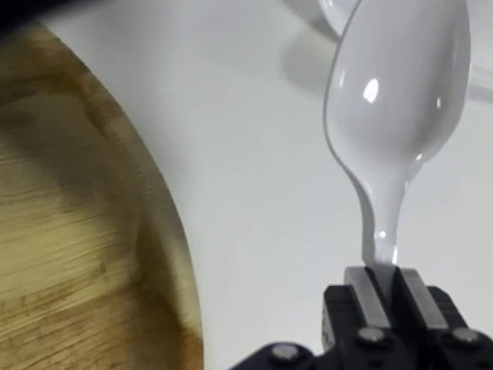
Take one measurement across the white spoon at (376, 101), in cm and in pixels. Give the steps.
Actual size ≈ 3.8 cm
Edge pixels: (327, 88), (457, 123)
Size in pixels = √((457 - 327)² + (123 - 88)²) = 135 px
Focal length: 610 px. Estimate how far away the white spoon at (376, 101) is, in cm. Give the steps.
Depth = focal length × actual size / size in pixels = 610 × 3.8 / 135 = 17.2 cm
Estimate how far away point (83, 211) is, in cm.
19.9
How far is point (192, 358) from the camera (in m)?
0.191
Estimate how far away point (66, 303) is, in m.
0.200
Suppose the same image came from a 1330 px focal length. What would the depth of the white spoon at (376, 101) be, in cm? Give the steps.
Depth = focal length × actual size / size in pixels = 1330 × 3.8 / 135 = 37.4 cm
